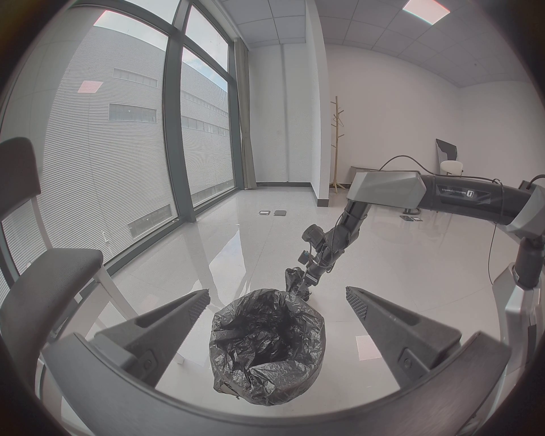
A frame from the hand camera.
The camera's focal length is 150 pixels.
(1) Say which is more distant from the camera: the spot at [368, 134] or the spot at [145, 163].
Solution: spot at [368, 134]
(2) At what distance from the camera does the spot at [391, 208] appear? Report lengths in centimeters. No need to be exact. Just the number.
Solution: 156
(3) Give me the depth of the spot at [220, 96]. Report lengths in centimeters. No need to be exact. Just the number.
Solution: 186
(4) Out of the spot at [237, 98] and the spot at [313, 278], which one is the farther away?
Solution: spot at [237, 98]
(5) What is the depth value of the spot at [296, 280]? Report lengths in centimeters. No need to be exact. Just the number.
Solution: 50
